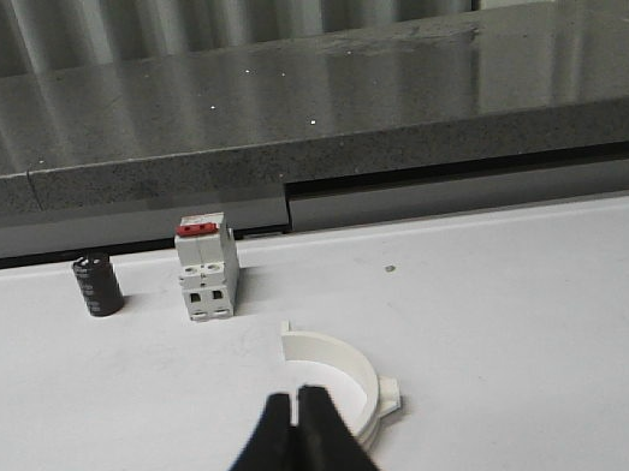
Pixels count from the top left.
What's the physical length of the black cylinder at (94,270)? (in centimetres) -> Roughly 5.2 cm.
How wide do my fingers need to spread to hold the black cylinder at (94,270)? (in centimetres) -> Roughly 2.8 cm.
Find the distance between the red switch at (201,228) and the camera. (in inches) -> Roughly 17.9 in.
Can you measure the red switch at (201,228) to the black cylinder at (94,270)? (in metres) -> Roughly 0.098 m.
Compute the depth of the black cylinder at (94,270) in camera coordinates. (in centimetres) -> Roughly 47.9 cm.
